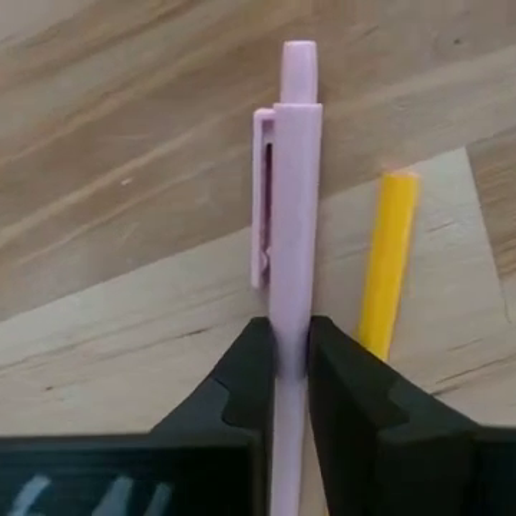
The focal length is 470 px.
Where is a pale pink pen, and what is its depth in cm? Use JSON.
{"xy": [287, 123], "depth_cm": 9.0}
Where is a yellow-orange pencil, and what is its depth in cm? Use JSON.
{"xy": [389, 252], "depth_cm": 9.9}
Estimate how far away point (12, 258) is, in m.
0.108
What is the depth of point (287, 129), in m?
0.091
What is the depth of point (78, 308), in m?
0.112
